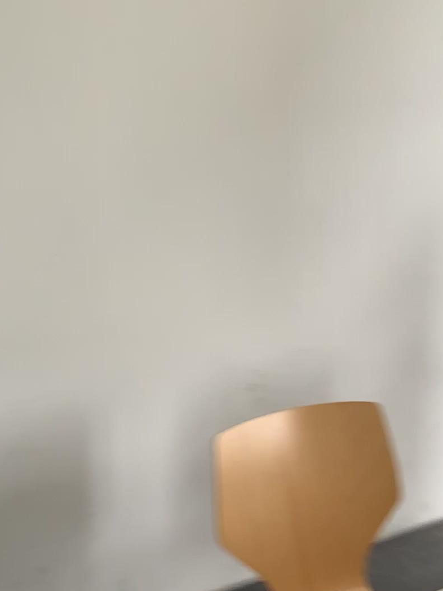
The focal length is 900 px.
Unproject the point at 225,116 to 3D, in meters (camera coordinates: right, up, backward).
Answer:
(0.01, 0.47, -2.34)

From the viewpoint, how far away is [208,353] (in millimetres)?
2490

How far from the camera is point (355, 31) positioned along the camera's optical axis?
2.48 meters

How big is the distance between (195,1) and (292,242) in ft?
2.33

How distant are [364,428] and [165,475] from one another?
2.40 feet

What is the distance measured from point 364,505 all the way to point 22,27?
132 cm

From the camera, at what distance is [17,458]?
2271mm

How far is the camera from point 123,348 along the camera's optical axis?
7.72 ft

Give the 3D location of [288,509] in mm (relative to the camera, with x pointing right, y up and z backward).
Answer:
(140, -451, -1916)

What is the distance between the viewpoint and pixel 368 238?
105 inches

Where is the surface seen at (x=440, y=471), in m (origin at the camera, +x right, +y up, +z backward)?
(0.70, -0.56, -2.92)

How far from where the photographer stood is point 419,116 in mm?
2655

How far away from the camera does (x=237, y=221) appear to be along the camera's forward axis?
2437 millimetres

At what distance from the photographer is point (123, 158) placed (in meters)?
2.23

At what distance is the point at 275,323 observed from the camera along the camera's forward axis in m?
2.58
